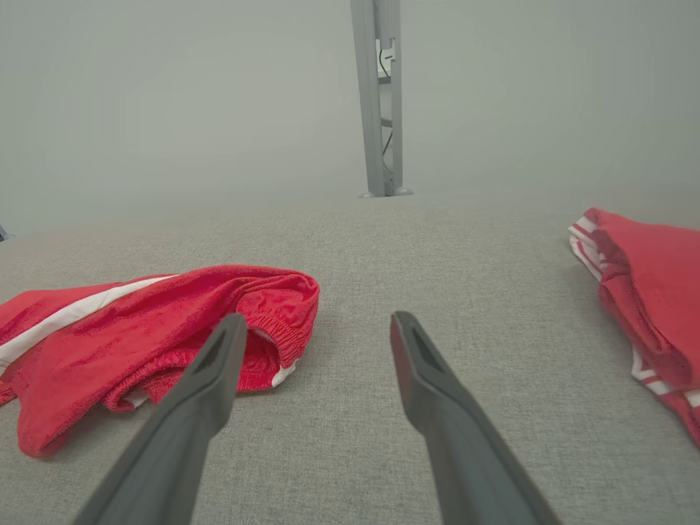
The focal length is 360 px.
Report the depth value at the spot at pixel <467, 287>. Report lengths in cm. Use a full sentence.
Along the camera's viewing axis, the spot at pixel <467, 287> is 29.8 cm out.

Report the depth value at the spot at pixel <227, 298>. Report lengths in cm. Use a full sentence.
Along the camera's viewing axis, the spot at pixel <227, 298> is 24.9 cm out.

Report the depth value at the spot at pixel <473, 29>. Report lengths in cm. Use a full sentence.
Along the camera's viewing axis, the spot at pixel <473, 29> is 61.1 cm out.

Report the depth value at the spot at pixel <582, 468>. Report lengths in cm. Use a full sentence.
Along the camera's viewing axis, the spot at pixel <582, 468> is 18.6 cm out.

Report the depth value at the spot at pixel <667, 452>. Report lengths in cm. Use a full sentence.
Along the camera's viewing axis, the spot at pixel <667, 452> is 19.0 cm out.

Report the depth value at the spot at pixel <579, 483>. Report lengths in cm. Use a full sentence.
Along the camera's viewing axis, the spot at pixel <579, 483> is 18.2 cm out.

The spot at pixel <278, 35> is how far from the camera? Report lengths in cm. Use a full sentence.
From the viewpoint of this photo, the spot at pixel <278, 35> is 62.1 cm away.

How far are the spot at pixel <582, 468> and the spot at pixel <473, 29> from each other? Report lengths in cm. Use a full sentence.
The distance separating the spot at pixel <582, 468> and the spot at pixel <473, 29> is roughly 64.0 cm.

